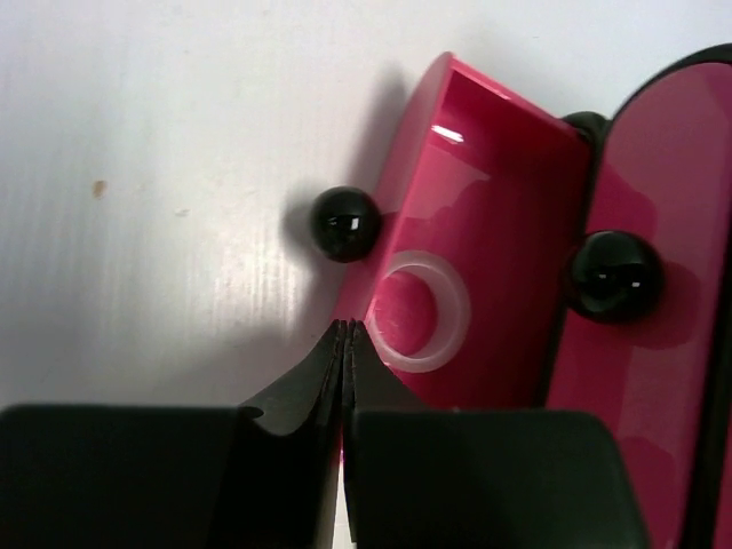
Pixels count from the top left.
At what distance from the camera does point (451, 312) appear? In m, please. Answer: Close to 0.208 m.
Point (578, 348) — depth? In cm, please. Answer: Estimated at 15.6 cm.
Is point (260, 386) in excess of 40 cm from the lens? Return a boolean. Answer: False
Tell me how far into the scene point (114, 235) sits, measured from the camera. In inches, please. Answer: It's about 6.6 in away.
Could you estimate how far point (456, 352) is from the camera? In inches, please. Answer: The depth is 8.4 in.
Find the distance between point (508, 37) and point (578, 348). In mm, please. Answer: About 197 mm.
